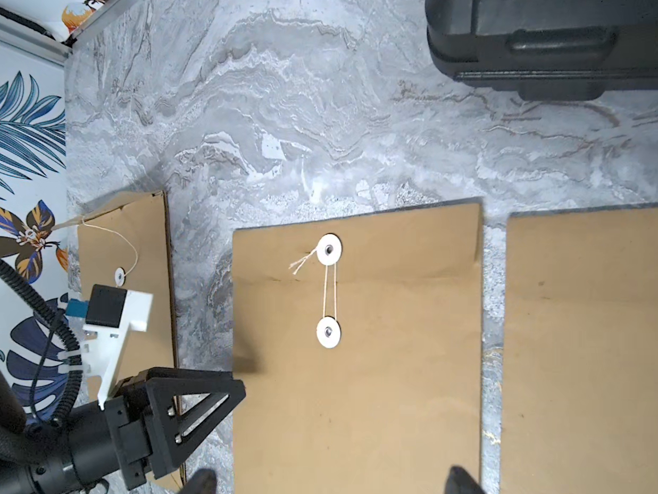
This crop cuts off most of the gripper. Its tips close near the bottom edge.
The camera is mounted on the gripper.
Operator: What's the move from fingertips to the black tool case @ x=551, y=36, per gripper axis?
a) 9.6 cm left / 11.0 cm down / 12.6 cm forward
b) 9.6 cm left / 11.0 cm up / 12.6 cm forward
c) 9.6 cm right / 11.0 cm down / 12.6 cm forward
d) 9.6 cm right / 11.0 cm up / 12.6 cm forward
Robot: d
